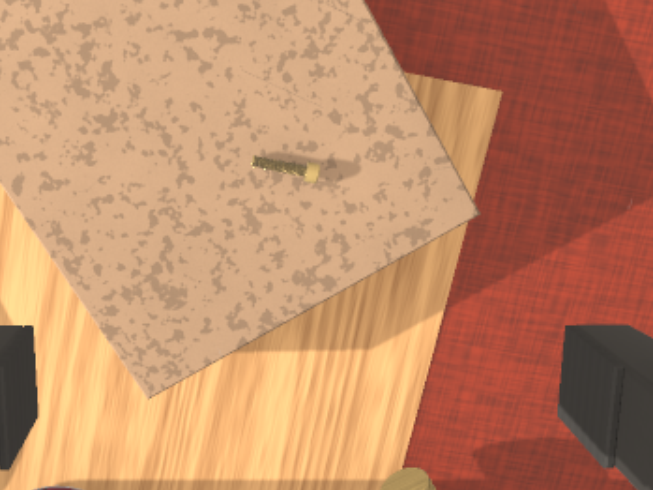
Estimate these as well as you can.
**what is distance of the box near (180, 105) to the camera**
Somewhere near 224 mm.

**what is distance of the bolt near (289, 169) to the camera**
Somewhere near 229 mm.

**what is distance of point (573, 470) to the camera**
Somewhere near 320 mm.

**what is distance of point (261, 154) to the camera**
Somewhere near 231 mm.

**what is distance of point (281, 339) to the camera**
Somewhere near 290 mm.

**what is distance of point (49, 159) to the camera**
Somewhere near 224 mm.

